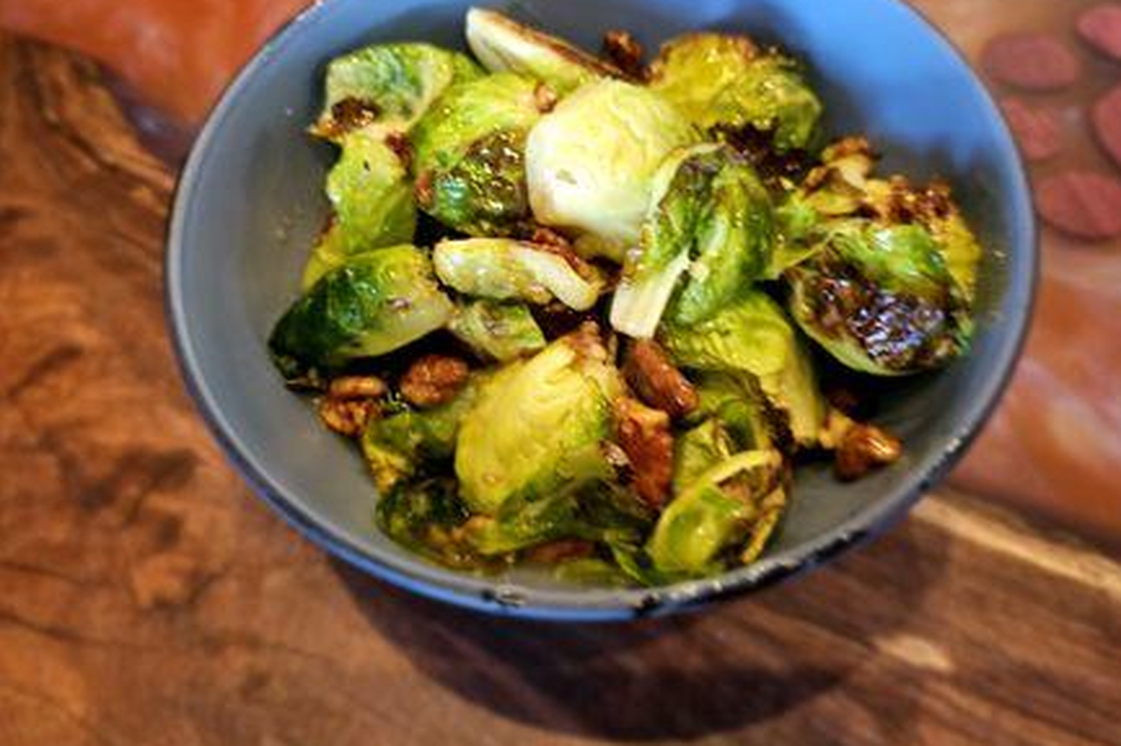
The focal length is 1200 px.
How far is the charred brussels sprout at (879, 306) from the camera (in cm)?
20.6
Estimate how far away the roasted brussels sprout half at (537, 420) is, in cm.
20.3
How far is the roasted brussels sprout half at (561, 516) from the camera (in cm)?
20.6
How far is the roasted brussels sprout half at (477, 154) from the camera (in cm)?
23.0
